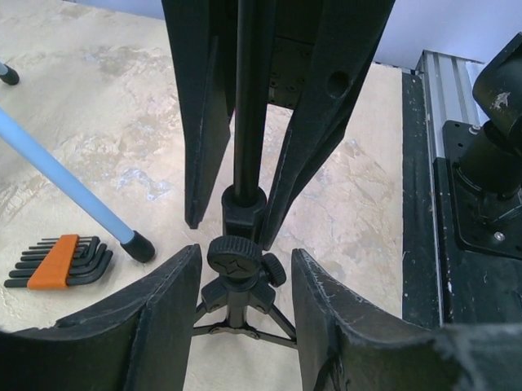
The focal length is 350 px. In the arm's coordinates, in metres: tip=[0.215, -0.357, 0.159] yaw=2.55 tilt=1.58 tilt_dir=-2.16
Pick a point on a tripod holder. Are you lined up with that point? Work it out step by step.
Tripod holder: pixel (238, 261)
Spot straight below the gripper: (245, 255)
Error right in the image ≈ -0.003 m
Error up in the image ≈ -0.004 m
Image right, in the arm's axes = (cos(yaw), sin(yaw)) = (cos(2.55), sin(2.55)) = (-0.830, 0.558)
Image up, in the arm's axes = (-sin(yaw), cos(yaw)) = (-0.558, -0.830)
Move = error right × image right + error up × image up = -0.003 × (-0.830, 0.558) + (-0.004) × (-0.558, -0.830) = (0.005, 0.002) m
Target = tip + move = (0.215, -0.357) + (0.005, 0.002) = (0.220, -0.355) m
Distance to move = √(0.005² + 0.002²) = 0.005 m
Lined up (within 0.02 m)? 0.005 < 0.02, so yes
